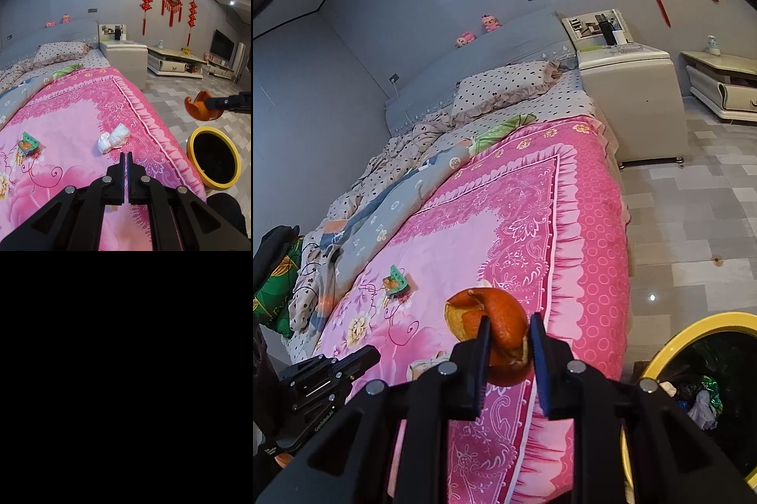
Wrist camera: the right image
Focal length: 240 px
Identify the one closer to the camera: the surface at (489, 194) or the orange peel at pixel (501, 321). Reply in plain English. Answer: That's the orange peel at pixel (501, 321).
Identify the one closer to the camera: the surface at (576, 126) or the surface at (418, 316). Reply in plain English. Answer: That's the surface at (418, 316).
Identify the one closer to the camera: the surface at (445, 109) or the surface at (387, 328). Reply in plain English. Answer: That's the surface at (387, 328).
Identify the one closer to the camera: the surface at (510, 364) or the surface at (467, 125). Reply in plain English. Answer: That's the surface at (510, 364).
